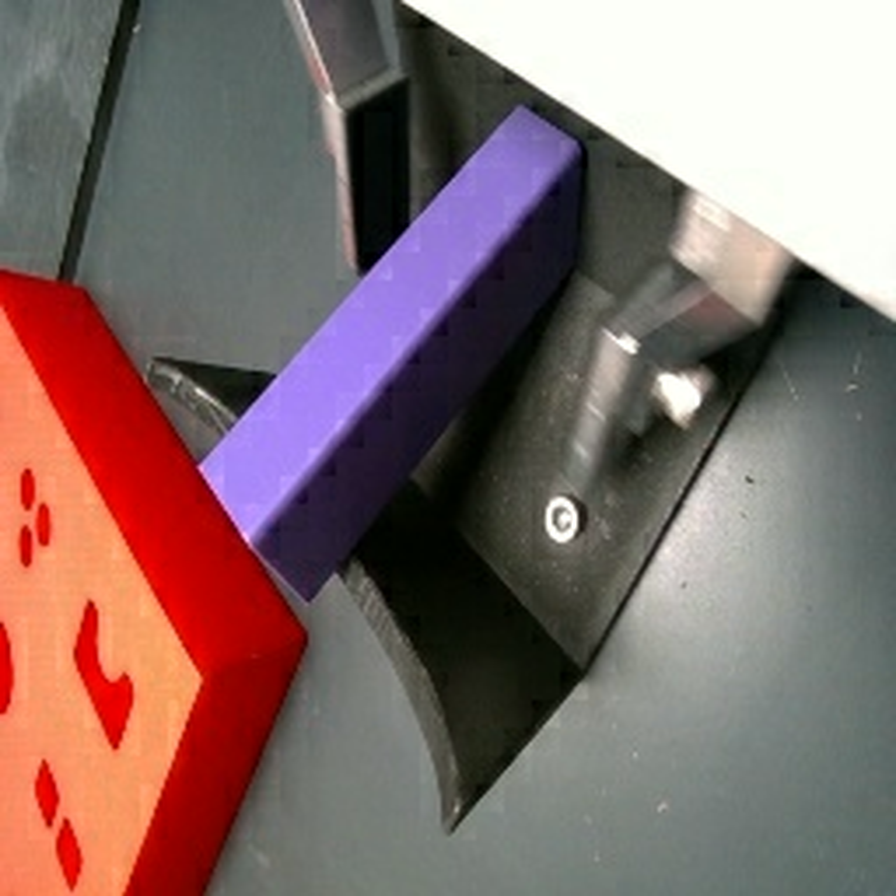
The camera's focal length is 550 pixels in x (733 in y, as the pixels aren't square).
[INFO] required jaw opening for the block near x=351, y=418: 3.5 cm.
[INFO] depth to the block near x=351, y=418: 11.2 cm.
